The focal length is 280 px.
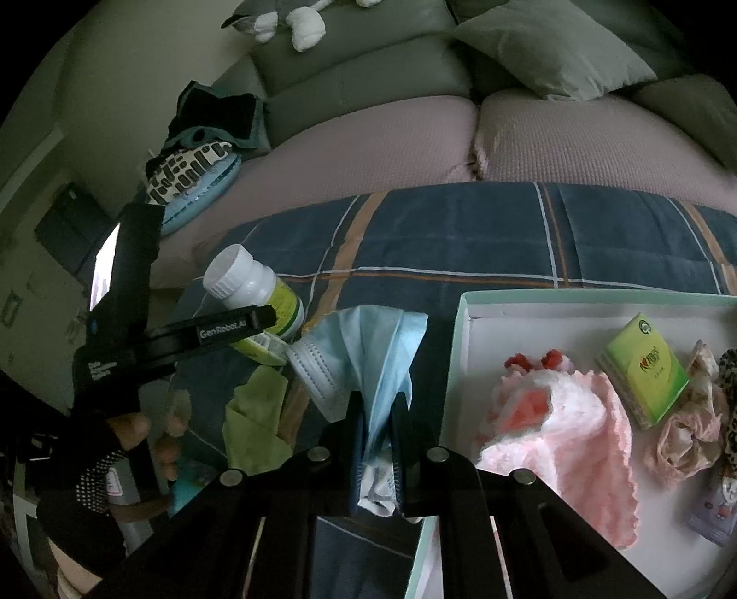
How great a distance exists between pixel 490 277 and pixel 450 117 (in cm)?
50.3

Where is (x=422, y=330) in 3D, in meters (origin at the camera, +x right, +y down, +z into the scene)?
(0.024, 0.002, 0.134)

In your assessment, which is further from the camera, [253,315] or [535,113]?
[535,113]

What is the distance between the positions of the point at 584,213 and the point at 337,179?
381 millimetres

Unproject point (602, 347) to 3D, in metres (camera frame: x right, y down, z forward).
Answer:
(0.155, 0.015, 0.145)

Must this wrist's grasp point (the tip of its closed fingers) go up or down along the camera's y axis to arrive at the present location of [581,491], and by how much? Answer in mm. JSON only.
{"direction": "down", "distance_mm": 51}

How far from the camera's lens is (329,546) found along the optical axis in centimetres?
14.9

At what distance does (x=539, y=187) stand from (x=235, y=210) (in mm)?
629

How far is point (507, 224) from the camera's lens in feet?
0.767

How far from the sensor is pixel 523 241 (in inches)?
8.53

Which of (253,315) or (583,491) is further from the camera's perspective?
(253,315)

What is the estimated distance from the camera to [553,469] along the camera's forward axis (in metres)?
0.100

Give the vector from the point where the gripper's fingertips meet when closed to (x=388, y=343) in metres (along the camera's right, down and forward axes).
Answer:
(0.006, -0.028, -0.002)

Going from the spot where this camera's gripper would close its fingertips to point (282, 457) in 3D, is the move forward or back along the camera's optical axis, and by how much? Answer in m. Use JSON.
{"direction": "forward", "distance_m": 0.071}

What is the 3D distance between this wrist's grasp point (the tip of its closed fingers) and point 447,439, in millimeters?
49

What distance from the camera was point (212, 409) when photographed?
25.6 cm

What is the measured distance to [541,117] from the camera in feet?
1.078

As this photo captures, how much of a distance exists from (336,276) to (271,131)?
96.9cm

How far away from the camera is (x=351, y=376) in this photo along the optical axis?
13.2 cm

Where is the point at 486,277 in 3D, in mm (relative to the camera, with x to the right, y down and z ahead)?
(91, -38, 213)

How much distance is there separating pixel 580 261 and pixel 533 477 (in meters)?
0.198

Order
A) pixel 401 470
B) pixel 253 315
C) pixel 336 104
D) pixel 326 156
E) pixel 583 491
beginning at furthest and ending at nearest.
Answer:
pixel 336 104 > pixel 326 156 > pixel 253 315 > pixel 583 491 > pixel 401 470

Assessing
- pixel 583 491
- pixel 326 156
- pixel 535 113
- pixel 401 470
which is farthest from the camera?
pixel 326 156

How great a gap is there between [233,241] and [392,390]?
45.9cm

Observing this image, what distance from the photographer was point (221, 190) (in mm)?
761

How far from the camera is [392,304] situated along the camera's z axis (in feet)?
0.769

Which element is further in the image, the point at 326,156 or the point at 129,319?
the point at 326,156
